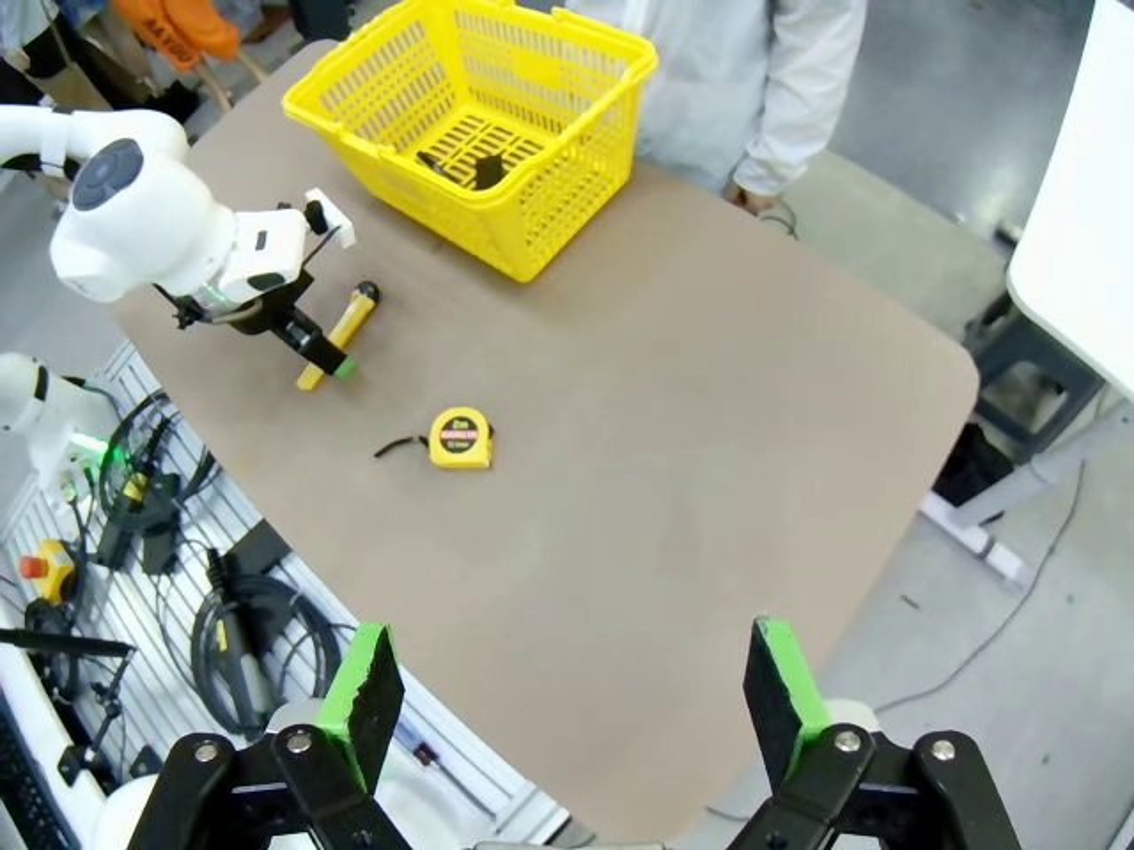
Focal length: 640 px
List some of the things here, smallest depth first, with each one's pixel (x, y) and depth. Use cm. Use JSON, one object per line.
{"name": "yellow tape measure", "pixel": [459, 438], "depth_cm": 61.1}
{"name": "black object", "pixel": [243, 675], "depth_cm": 67.5}
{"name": "black object", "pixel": [146, 764], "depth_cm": 68.3}
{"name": "black object", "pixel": [489, 170], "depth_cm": 68.8}
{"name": "red emergency stop button", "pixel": [31, 567], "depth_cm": 72.1}
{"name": "black object", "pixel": [264, 604], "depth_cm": 74.1}
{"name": "yellow plastic basket", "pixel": [502, 128], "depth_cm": 77.0}
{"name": "black object", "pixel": [261, 548], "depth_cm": 77.1}
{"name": "black object", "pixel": [160, 537], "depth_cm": 79.9}
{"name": "dark plastic stool", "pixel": [1000, 337], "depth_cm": 117.0}
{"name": "black object", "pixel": [973, 464], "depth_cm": 132.8}

